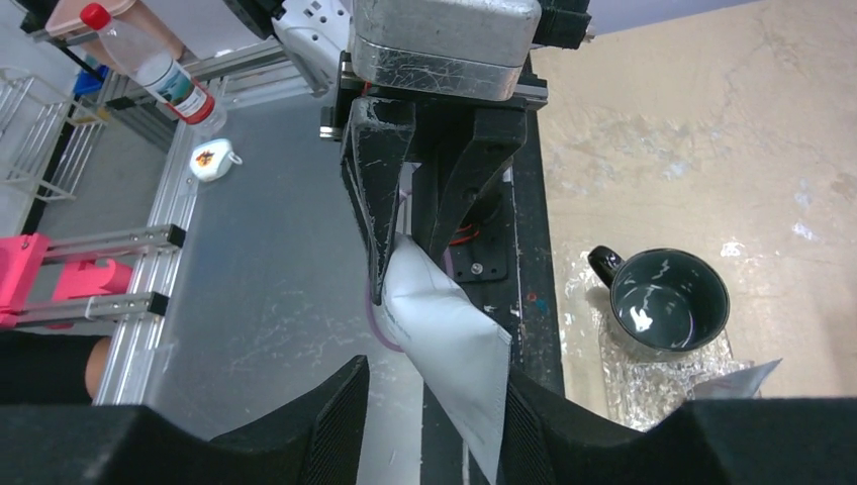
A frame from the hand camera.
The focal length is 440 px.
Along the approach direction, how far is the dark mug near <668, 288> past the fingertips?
21.0 cm
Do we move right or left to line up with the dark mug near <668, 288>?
Right
